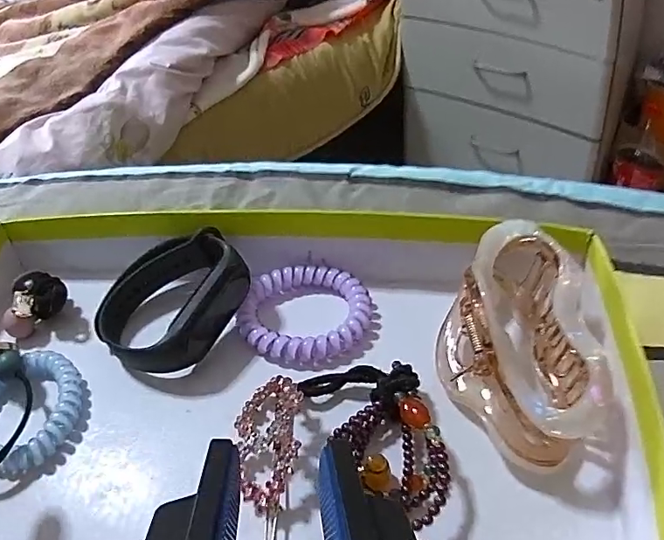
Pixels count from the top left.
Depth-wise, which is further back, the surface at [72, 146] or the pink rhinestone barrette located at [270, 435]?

surface at [72, 146]

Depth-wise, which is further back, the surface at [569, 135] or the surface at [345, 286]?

surface at [569, 135]

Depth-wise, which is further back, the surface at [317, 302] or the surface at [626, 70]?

surface at [626, 70]

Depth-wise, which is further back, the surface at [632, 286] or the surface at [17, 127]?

surface at [17, 127]

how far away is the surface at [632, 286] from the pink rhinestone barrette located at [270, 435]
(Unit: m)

0.178

